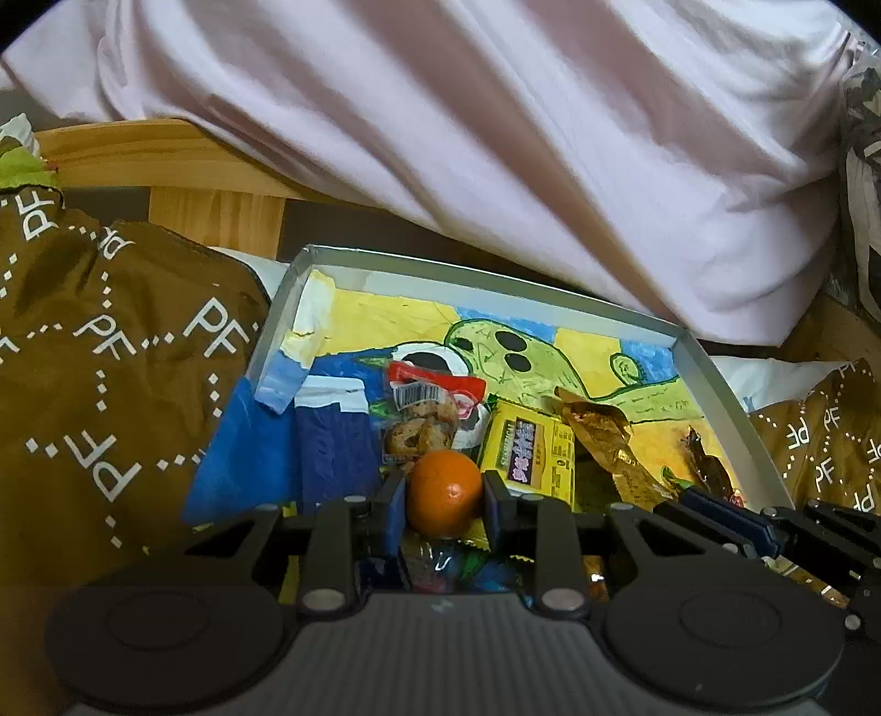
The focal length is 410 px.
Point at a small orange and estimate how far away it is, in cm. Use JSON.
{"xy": [444, 493], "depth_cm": 13.0}
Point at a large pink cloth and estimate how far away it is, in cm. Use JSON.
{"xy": [496, 138], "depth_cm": 24.6}
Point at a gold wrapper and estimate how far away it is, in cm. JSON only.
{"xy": [606, 441], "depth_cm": 22.2}
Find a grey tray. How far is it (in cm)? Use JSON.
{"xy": [711, 375], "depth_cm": 30.7}
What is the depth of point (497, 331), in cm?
30.5
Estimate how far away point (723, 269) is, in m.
0.346
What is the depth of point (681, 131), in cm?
29.1
